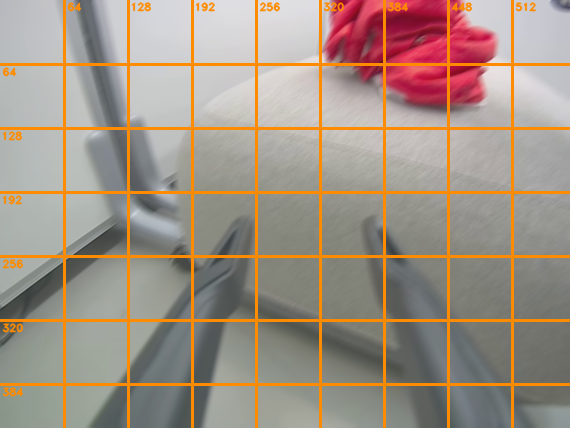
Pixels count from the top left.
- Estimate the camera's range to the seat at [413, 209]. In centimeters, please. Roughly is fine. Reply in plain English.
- From the lens, the seat at [413, 209] is about 24cm away.
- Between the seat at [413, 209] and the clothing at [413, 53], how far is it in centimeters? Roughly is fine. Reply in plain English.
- As the crow flies, the clothing at [413, 53] to the seat at [413, 209] is 16cm.
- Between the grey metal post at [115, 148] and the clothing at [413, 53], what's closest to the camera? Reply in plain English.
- Of the two, the grey metal post at [115, 148] and the clothing at [413, 53], the one nearest the camera is the clothing.
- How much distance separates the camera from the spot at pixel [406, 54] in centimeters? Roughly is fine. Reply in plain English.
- From where the picture was taken, the spot at pixel [406, 54] is about 28cm away.
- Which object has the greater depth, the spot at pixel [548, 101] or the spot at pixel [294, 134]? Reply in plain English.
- Seen from the camera, of the spot at pixel [548, 101] and the spot at pixel [294, 134] the further one is the spot at pixel [548, 101].
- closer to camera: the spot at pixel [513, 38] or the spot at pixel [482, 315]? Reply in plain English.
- Between the spot at pixel [513, 38] and the spot at pixel [482, 315], the lens is nearest to the spot at pixel [482, 315].
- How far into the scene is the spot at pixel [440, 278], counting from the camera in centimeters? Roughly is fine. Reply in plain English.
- Looking through the camera, the spot at pixel [440, 278] is about 25cm away.
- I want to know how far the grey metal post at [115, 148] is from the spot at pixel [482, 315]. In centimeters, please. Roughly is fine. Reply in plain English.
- Between the grey metal post at [115, 148] and the spot at pixel [482, 315], the distance is 60cm.
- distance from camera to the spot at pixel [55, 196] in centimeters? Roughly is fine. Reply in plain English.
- The distance between the camera and the spot at pixel [55, 196] comes out to 47cm.
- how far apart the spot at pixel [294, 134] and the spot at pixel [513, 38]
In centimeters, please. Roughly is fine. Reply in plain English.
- Straight-line distance, the spot at pixel [294, 134] to the spot at pixel [513, 38]: 123cm.
